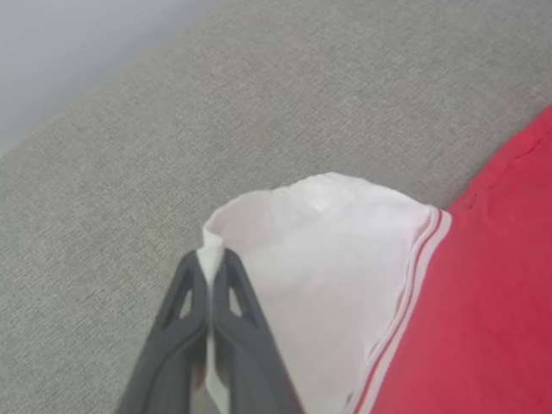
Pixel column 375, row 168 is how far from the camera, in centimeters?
27.8 cm.
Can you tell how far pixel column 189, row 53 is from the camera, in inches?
13.4 in.
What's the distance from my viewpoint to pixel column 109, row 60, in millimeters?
490 mm.
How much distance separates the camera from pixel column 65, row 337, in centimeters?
23.0 cm.
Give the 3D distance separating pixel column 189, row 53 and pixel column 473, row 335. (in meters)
0.283 m.
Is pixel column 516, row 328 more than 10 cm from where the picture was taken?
Yes.
